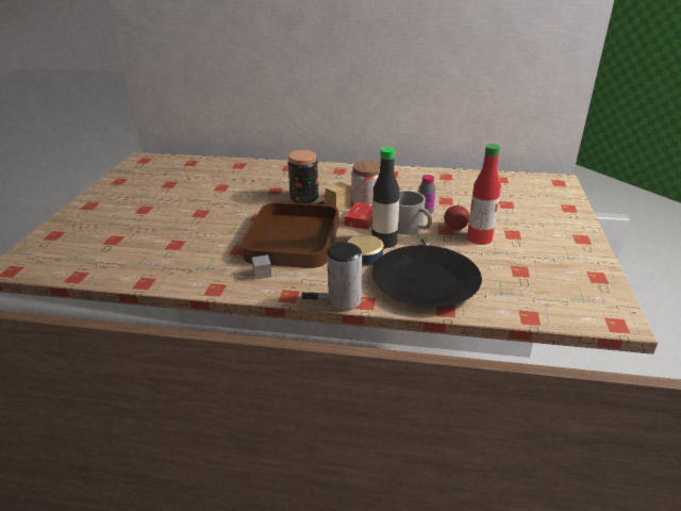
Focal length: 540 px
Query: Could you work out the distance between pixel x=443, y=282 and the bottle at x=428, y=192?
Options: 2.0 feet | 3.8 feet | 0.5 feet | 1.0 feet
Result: 1.0 feet
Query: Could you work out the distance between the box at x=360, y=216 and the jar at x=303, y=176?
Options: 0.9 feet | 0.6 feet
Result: 0.6 feet
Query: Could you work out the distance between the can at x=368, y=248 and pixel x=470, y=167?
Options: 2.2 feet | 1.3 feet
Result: 2.2 feet
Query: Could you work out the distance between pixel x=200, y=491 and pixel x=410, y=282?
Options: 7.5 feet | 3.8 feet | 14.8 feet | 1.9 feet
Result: 1.9 feet
